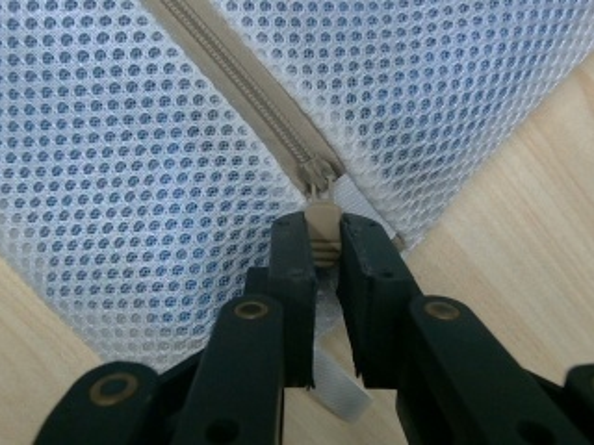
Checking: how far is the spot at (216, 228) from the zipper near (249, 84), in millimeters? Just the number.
49
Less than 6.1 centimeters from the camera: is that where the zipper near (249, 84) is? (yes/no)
no
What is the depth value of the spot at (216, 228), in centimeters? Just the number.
10.1
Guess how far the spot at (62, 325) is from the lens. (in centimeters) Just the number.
12.1
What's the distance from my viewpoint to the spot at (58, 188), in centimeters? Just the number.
9.5
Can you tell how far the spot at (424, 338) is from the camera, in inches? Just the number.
2.6
